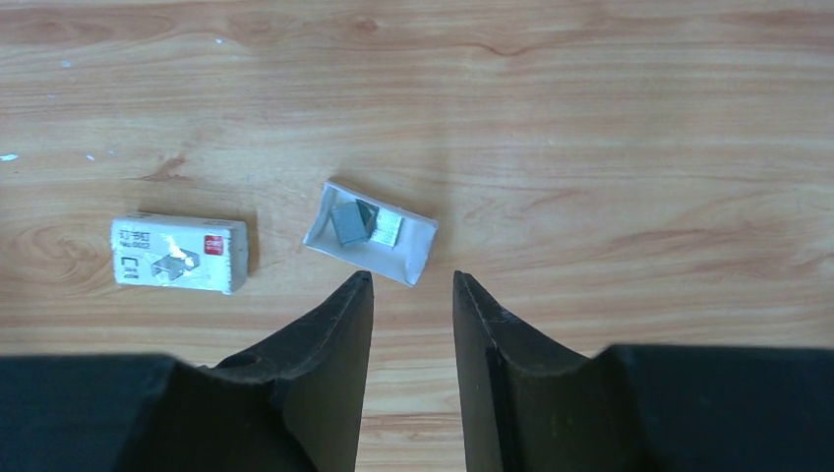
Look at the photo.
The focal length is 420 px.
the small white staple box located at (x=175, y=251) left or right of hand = left
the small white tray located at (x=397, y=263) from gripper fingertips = 4.8 cm
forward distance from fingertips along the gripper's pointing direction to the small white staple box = 3.0 cm
